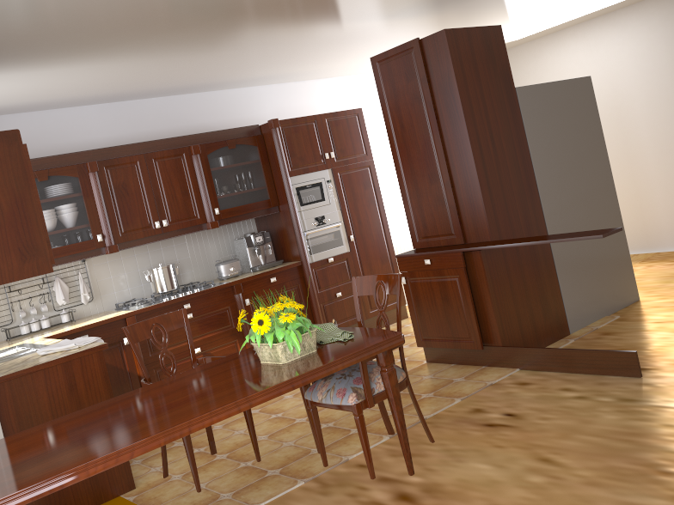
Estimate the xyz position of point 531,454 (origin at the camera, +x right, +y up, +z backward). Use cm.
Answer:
(88, -91, -346)

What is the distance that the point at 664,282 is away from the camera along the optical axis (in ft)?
20.3

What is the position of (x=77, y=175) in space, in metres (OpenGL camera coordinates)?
(-1.88, 0.56, -5.55)

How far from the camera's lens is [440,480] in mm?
3424

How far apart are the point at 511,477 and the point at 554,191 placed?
256 cm

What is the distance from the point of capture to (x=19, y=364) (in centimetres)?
417

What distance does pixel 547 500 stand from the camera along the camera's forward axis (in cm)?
300

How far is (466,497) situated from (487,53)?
2.97 metres

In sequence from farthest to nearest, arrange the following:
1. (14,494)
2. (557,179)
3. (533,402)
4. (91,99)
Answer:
(91,99) → (557,179) → (533,402) → (14,494)

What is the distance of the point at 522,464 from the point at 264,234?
366 centimetres

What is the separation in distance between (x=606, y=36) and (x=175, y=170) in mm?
4510

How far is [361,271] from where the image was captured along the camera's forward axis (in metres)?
6.90

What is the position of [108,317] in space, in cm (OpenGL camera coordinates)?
(-163, -46, -554)

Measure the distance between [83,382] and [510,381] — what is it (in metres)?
2.42

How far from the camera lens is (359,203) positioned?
693 centimetres

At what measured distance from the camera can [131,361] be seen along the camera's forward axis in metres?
5.59

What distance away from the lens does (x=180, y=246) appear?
6492mm

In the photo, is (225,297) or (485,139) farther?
(225,297)

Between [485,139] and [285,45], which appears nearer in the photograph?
[485,139]

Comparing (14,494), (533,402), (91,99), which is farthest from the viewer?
(91,99)

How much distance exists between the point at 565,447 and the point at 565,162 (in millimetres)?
2539

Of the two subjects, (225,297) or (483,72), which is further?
(225,297)

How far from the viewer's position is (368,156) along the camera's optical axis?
703 cm
